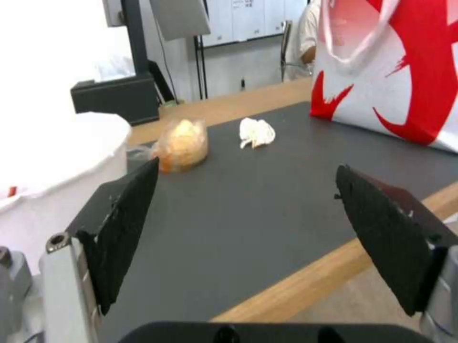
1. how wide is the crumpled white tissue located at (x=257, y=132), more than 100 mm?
no
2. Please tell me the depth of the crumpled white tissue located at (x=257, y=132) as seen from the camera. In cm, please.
44.3 cm
